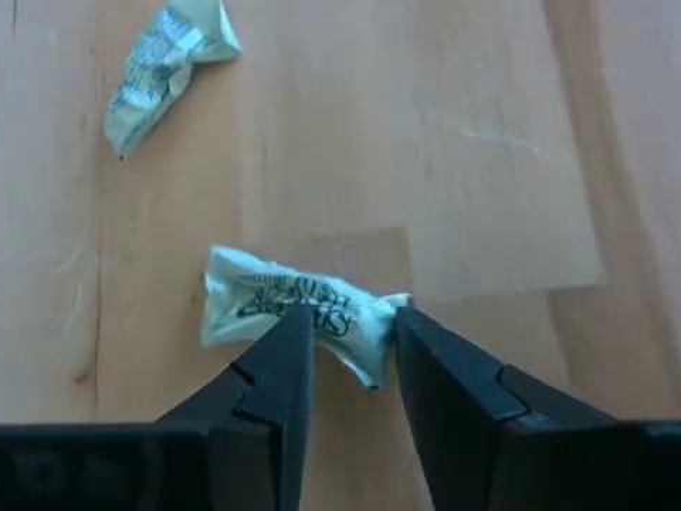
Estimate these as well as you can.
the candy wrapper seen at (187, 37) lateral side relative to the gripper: left
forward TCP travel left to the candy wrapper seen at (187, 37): 50 millimetres
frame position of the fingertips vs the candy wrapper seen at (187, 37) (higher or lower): lower
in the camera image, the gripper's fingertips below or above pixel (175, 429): above
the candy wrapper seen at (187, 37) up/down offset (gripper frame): 67 millimetres up
